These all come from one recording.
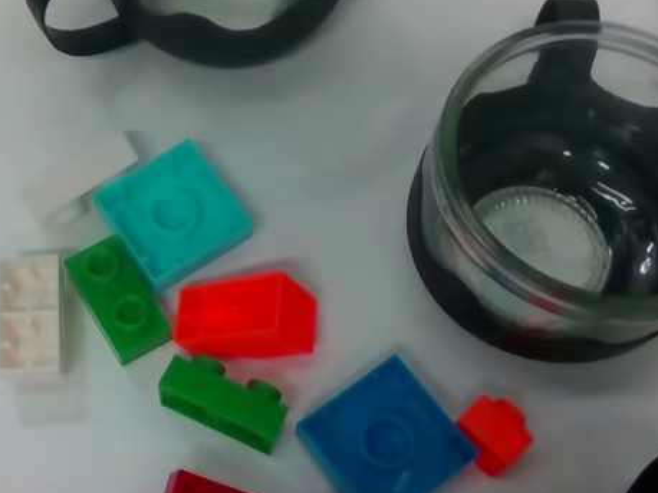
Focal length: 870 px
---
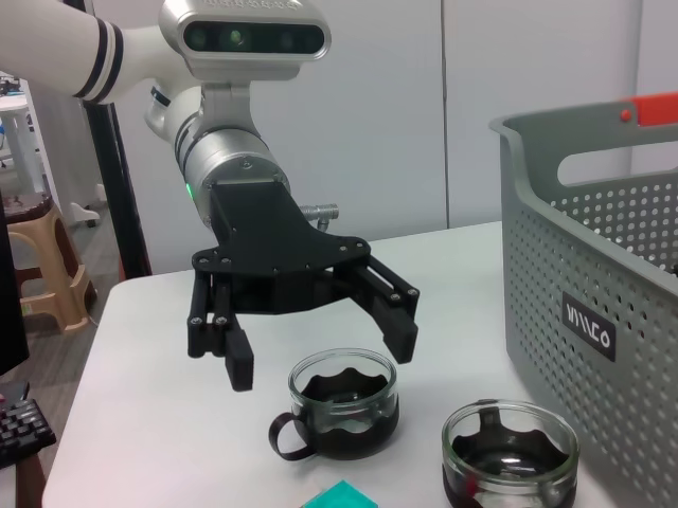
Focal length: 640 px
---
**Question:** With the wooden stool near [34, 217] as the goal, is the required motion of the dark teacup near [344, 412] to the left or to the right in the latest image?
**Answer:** left

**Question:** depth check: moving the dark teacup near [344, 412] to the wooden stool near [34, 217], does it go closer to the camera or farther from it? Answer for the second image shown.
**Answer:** farther

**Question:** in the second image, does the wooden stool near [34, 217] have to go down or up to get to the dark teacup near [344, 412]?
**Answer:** down

